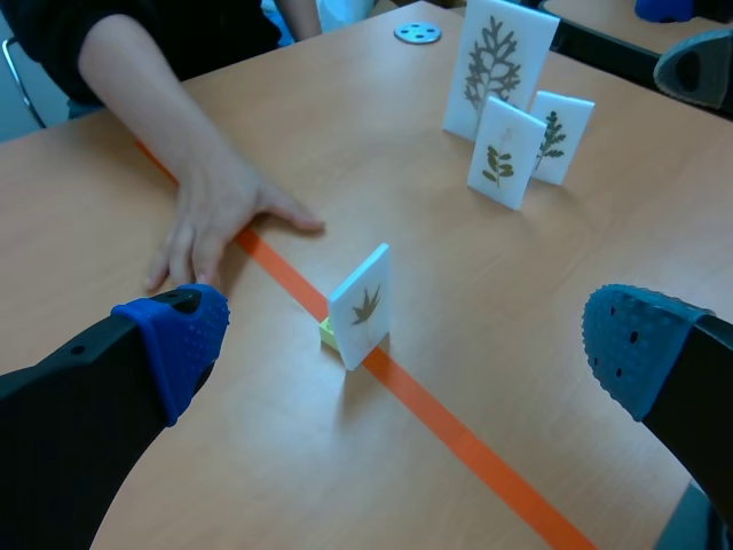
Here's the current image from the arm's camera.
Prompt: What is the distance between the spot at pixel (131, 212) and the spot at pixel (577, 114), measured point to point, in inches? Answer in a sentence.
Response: The distance separating the spot at pixel (131, 212) and the spot at pixel (577, 114) is roughly 18in.

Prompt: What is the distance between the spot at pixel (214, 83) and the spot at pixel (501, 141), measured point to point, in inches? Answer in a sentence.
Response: The distance separating the spot at pixel (214, 83) and the spot at pixel (501, 141) is roughly 16in.

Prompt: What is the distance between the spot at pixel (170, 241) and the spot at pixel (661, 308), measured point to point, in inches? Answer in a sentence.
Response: The distance separating the spot at pixel (170, 241) and the spot at pixel (661, 308) is roughly 15in.

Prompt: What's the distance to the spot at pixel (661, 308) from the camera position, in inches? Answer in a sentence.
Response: The depth of the spot at pixel (661, 308) is 3in.

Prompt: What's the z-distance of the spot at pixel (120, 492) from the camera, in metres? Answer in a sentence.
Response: The depth of the spot at pixel (120, 492) is 0.28m.

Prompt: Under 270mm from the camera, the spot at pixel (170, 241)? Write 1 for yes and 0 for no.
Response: 0

